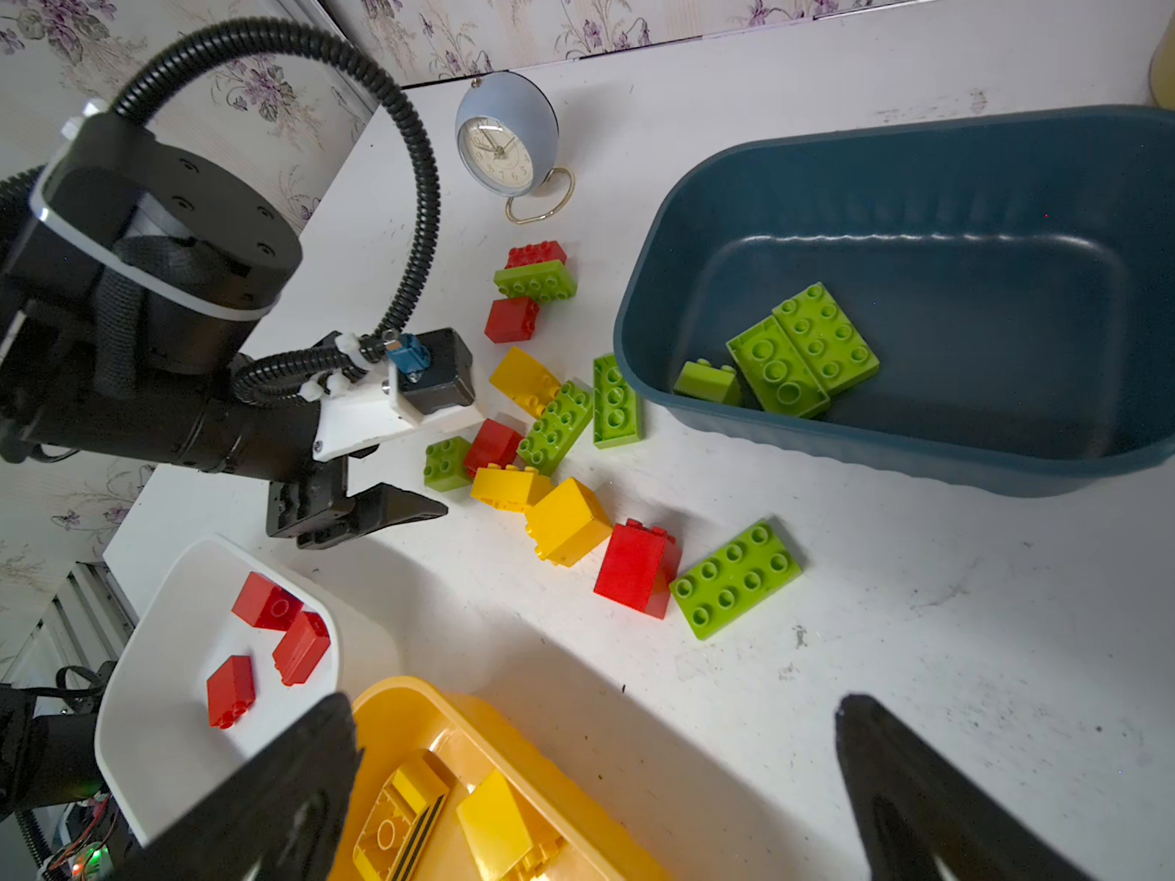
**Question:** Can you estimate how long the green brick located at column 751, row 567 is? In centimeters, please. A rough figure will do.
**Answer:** ~6 cm

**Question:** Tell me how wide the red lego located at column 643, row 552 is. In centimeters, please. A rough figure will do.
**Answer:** ~4 cm

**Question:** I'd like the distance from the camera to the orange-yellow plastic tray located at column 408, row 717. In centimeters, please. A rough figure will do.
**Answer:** ~29 cm

